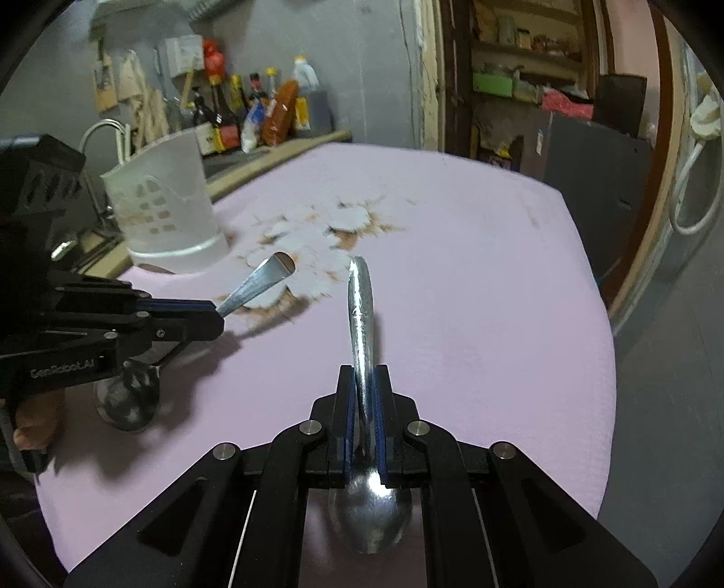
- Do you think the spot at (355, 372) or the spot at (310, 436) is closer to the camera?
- The spot at (310, 436).
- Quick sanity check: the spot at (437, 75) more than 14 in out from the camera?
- Yep.
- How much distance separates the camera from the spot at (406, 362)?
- 5.8 in.
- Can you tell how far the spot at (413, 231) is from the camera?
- 9.7 in.
